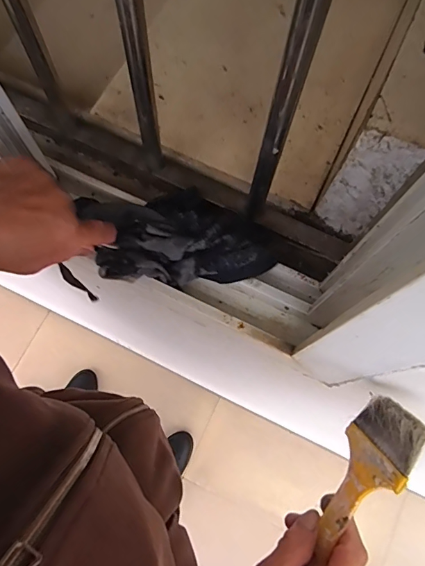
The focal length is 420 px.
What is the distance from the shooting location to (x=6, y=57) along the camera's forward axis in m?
0.688

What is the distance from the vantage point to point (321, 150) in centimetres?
49.7

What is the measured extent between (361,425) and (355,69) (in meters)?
0.436

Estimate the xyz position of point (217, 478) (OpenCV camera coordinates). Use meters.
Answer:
(0.013, 0.559, 1.199)

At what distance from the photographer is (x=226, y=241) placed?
390mm

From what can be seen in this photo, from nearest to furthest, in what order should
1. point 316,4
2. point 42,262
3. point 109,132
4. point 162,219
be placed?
point 316,4 → point 42,262 → point 162,219 → point 109,132

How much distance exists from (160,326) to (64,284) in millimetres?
312

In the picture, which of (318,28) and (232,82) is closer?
(318,28)

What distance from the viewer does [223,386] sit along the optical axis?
49.12 inches

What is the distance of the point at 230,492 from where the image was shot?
1181mm

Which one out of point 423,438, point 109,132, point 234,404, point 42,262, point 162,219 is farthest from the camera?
point 234,404

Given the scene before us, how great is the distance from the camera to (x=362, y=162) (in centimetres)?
36.3

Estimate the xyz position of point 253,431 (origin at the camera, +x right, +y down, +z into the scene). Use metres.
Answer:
(0.117, 0.429, 1.215)

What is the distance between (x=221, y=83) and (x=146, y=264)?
27.5cm

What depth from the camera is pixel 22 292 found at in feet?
4.178

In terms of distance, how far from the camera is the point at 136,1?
0.920ft

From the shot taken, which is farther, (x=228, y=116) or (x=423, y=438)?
(x=228, y=116)

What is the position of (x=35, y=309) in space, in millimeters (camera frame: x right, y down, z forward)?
(-541, 81, 1281)

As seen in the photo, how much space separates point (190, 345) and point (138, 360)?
16.4cm

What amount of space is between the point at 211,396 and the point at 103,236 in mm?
971

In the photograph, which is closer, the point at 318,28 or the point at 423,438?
the point at 318,28

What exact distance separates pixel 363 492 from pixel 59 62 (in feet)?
2.656

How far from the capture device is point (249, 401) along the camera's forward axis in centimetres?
122.9
